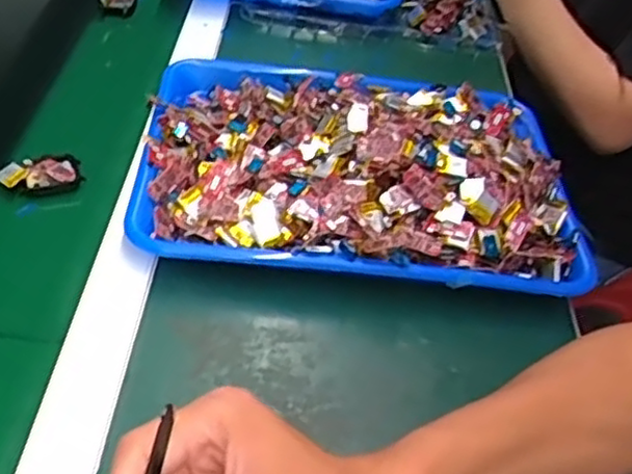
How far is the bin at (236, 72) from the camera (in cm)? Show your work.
Edges: (124, 200), (590, 246)
Real size ≈ 36.6 cm
Size in pixels = √((590 − 124)² + (246 − 200)²) = 468 px
Focal length ≈ 730 px
Depth = focal length × real size / size in pixels = 730 × 36.6 / 468 = 57.1 cm
